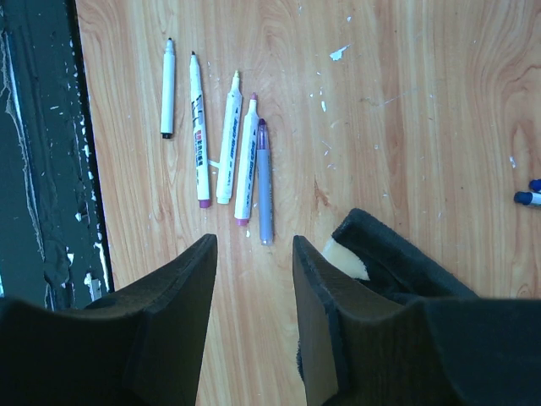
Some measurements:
Which has the lower depth value, the point at (161, 389) or the point at (349, 93)?
I'd say the point at (161, 389).
Could you work out the distance between the point at (150, 32) and the point at (121, 226)?
Estimated: 17.6 cm.
Let me know whether the point at (14, 18) is farther from the camera than 19 cm. Yes or no?
yes
the depth at the point at (150, 32)?
The depth is 28.5 cm.
Guess how far the point at (85, 164) is from the lens.
I'd say 30.8 cm.
